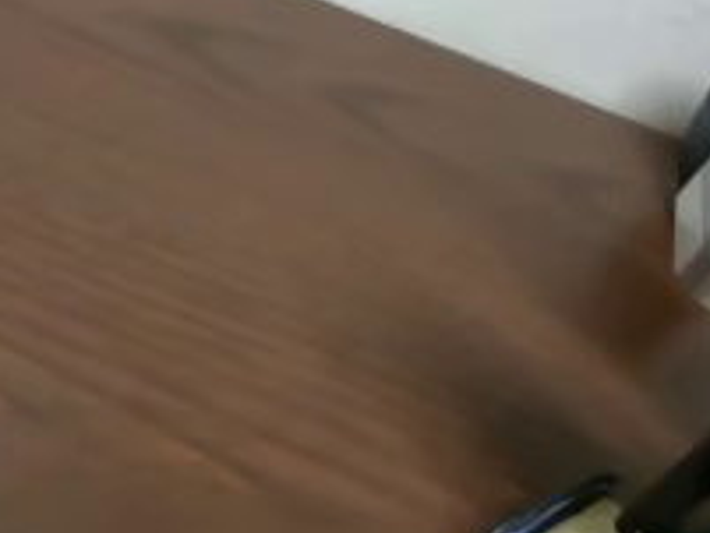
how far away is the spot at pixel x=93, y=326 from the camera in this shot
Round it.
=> Approx. 14 inches
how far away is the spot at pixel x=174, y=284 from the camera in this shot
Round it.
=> Approx. 15 inches
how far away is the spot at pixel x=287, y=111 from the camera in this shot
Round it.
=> Approx. 20 inches
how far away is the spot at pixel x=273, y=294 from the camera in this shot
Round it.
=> Approx. 16 inches
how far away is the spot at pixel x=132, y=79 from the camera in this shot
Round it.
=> Approx. 18 inches
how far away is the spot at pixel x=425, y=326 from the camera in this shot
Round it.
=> Approx. 17 inches
